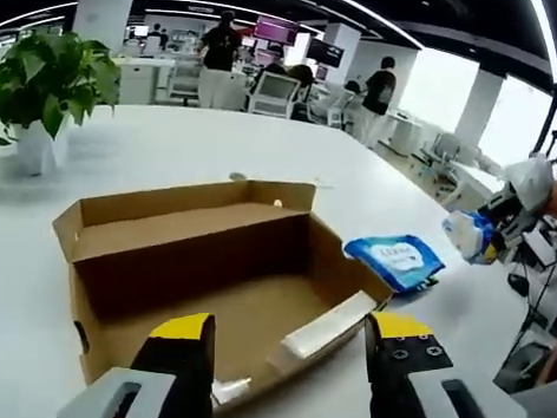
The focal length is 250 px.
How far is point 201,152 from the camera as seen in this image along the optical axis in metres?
0.598

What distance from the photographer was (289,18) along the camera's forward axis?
5361 mm

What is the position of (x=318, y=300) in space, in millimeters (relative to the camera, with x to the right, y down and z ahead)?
(52, 123, 316)

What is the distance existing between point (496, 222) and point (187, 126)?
841 mm

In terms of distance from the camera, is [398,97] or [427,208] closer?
[427,208]

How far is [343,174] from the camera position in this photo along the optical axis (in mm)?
720

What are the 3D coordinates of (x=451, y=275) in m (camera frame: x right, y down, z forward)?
(0.369, 0.145, 0.427)

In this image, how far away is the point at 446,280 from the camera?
41.0cm

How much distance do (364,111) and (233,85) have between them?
189.6 cm

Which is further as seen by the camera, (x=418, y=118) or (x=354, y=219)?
(x=418, y=118)

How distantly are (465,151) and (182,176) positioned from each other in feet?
14.608

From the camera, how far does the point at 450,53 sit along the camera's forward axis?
360.8 centimetres

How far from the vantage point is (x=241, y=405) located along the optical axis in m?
0.181

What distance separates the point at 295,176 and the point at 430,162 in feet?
14.048

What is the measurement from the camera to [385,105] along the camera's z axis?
10.408 ft

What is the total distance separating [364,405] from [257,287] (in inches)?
7.86

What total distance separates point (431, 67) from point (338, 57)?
2.645 meters

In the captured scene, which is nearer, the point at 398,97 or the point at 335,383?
the point at 335,383

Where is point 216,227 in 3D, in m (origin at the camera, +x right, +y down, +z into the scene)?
(-0.069, 0.020, 0.271)

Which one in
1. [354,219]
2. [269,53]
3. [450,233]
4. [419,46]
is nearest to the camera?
[450,233]

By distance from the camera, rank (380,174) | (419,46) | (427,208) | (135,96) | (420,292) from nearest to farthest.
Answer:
(420,292) → (427,208) → (380,174) → (135,96) → (419,46)

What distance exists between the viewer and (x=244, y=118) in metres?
0.959

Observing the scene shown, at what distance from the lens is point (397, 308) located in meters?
0.330
